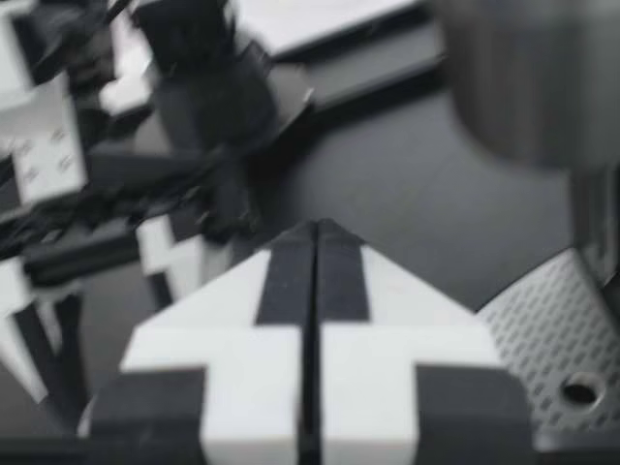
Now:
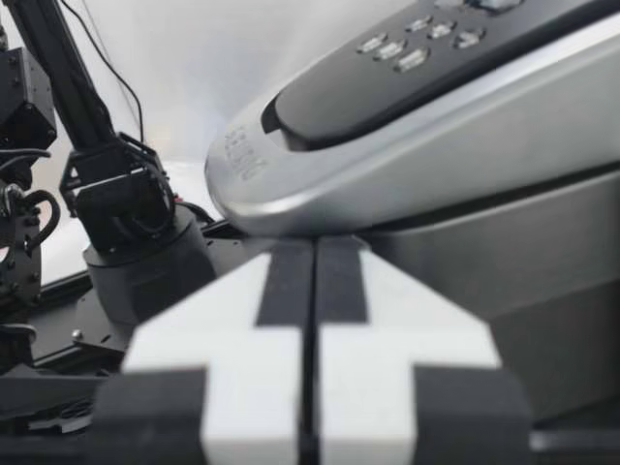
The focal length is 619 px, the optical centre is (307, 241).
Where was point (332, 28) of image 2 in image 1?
out of view
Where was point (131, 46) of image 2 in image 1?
out of view
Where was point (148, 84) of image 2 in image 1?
out of view
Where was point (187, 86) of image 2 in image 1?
out of view
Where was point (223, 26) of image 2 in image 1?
out of view
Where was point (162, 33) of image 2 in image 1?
out of view
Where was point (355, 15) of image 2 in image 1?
out of view
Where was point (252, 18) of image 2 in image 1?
out of view
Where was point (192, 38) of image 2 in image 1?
out of view
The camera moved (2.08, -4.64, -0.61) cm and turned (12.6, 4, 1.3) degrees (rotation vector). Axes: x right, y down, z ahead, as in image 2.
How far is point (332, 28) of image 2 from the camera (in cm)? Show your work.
Match in image 1: out of view, so can't triangulate
Depth ≈ 77.9 cm
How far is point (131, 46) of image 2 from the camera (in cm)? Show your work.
Match in image 1: out of view, so can't triangulate
Depth ≈ 82.1 cm
